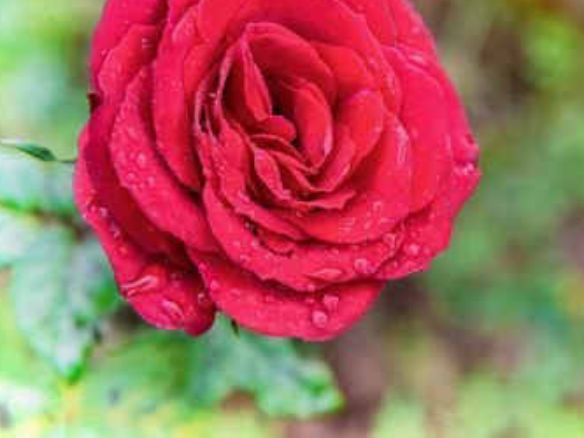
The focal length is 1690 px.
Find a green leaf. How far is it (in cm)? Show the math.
Pixel: (260, 374)
Opposite edges: (190, 354), (341, 396)
Size in pixels = sqrt((341 - 190)^2 + (396 - 354)^2) = 157 px
Actual size: about 3.8 cm
Depth = focal length * actual size / size in pixels = 1690 * 3.8 / 157 = 40.9 cm
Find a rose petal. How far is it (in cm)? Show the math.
Pixel: (144, 268)
Opposite edges: (74, 170), (199, 333)
Size in pixels = sqrt((199 - 74)^2 + (333 - 170)^2) = 205 px
Actual size: about 4.3 cm
Depth = focal length * actual size / size in pixels = 1690 * 4.3 / 205 = 35.4 cm
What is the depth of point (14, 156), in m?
0.38
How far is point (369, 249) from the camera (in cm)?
35.7
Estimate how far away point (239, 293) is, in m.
0.35
